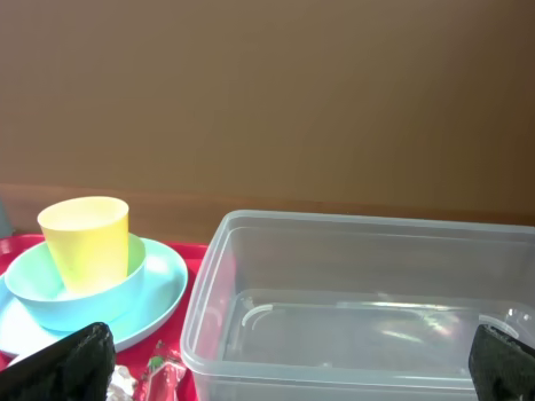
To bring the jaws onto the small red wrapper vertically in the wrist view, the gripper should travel 16 cm down.
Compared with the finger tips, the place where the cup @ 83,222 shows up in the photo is higher.
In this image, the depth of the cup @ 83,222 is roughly 34 cm.
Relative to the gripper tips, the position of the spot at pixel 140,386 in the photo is lower.
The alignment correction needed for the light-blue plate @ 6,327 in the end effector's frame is 25 cm left and 16 cm down.
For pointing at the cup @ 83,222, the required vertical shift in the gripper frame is down.
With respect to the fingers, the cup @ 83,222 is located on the left.
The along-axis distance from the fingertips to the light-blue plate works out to 18 cm.
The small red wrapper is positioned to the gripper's left.
